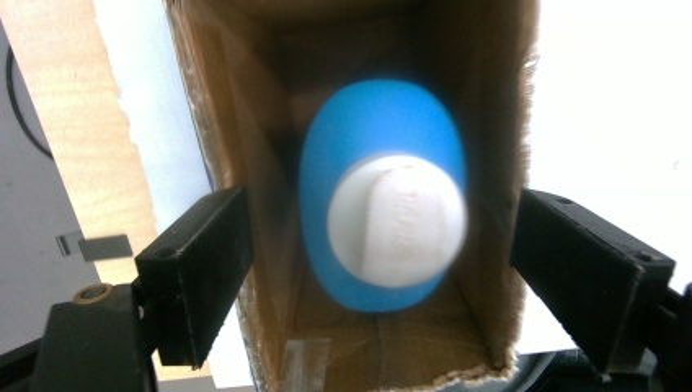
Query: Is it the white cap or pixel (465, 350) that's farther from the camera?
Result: Pixel (465, 350).
